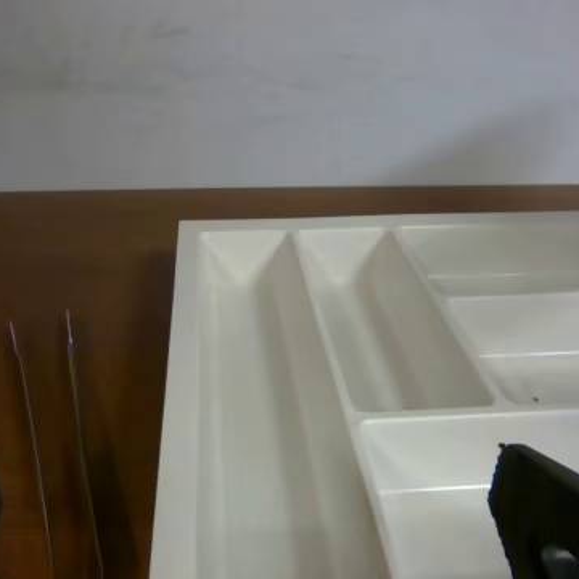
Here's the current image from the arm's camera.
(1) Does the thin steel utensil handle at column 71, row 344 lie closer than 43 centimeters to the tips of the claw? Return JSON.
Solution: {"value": true}
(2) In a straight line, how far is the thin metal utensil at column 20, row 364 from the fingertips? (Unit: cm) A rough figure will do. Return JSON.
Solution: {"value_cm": 31}
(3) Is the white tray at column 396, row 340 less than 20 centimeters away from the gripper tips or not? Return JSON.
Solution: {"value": false}
